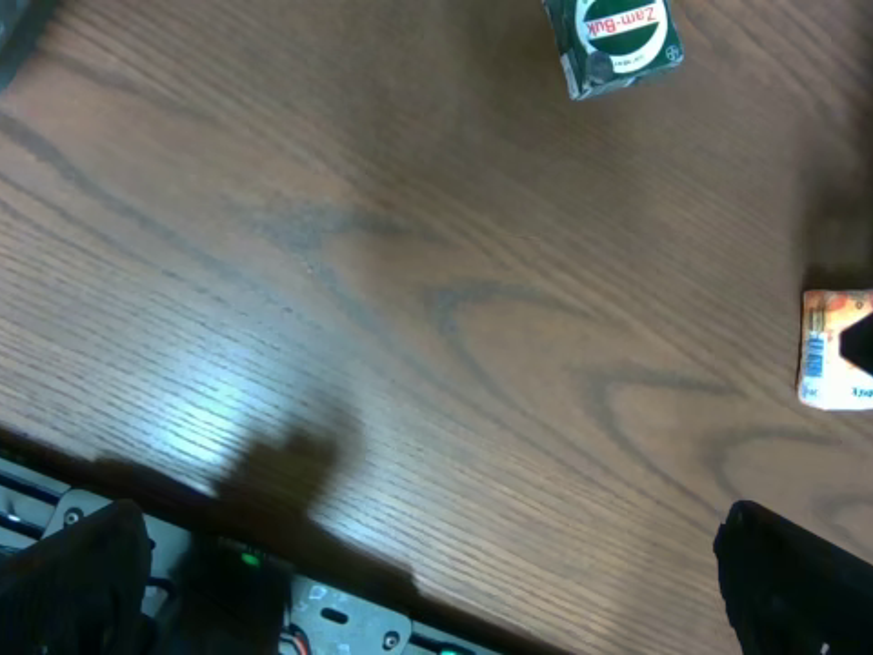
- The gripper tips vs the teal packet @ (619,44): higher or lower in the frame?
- lower
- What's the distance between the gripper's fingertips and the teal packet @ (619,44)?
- 0.315 m
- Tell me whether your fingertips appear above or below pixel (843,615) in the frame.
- above
